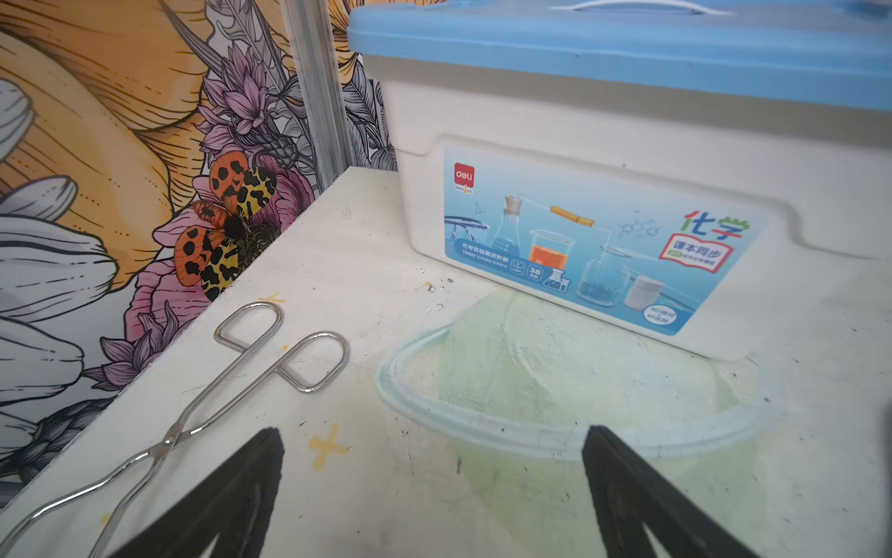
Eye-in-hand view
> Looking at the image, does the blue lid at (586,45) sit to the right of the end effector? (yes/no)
yes
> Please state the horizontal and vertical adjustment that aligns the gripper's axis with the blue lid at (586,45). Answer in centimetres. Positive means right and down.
6.3, -10.8
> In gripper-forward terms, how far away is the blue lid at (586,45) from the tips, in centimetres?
9.6
